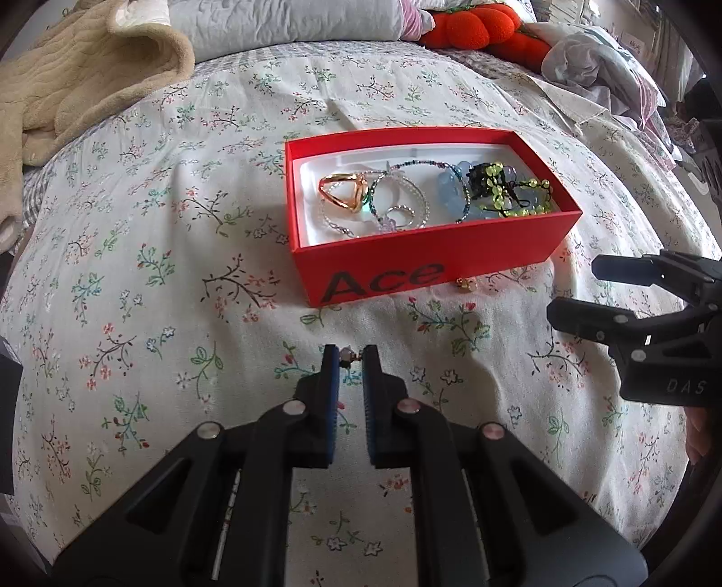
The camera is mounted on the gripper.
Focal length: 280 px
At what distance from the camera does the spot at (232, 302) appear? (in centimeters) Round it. 15
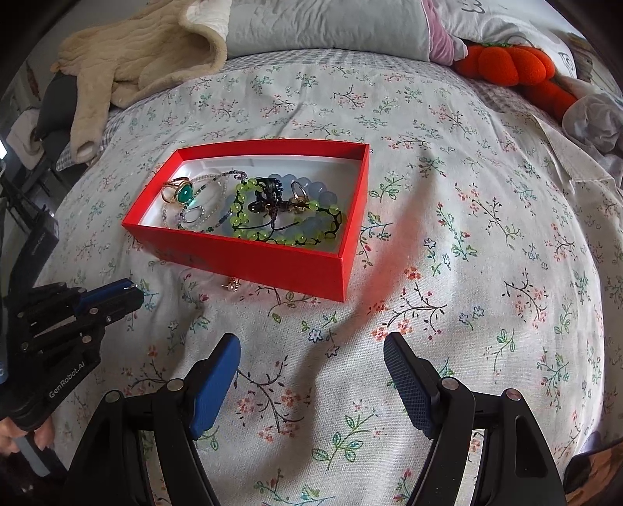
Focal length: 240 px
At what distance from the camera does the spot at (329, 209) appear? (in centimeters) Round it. 13
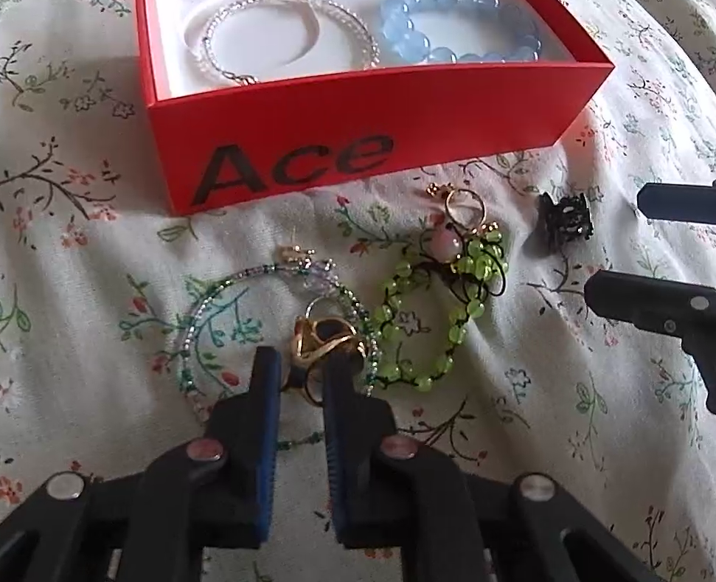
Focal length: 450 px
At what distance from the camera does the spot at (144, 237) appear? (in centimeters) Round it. 13
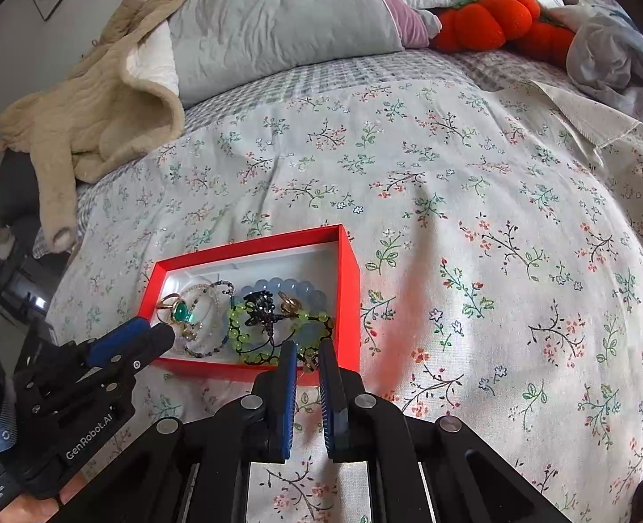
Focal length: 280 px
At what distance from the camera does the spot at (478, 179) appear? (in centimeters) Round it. 24
